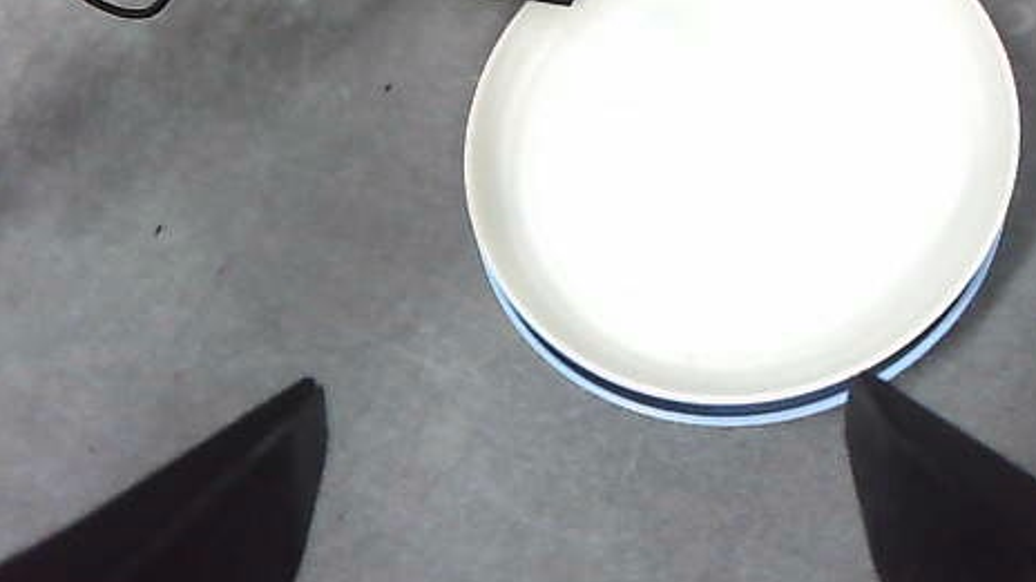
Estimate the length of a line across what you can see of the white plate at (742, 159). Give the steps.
Physical size ≈ 20.6 cm
Edges: (465, 151), (1017, 151)
Size in the image = 1017 − 465 = 552 px
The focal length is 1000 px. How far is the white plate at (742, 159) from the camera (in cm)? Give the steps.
Depth = focal length × physical size / size in the image = 1000 × 20.6 / 552 = 37.3 cm
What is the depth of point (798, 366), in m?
0.350
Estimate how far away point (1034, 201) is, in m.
0.375
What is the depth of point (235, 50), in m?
0.501
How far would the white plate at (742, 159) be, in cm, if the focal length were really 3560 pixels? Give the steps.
Depth = focal length × physical size / size in the image = 3560 × 20.6 / 552 = 132.9 cm
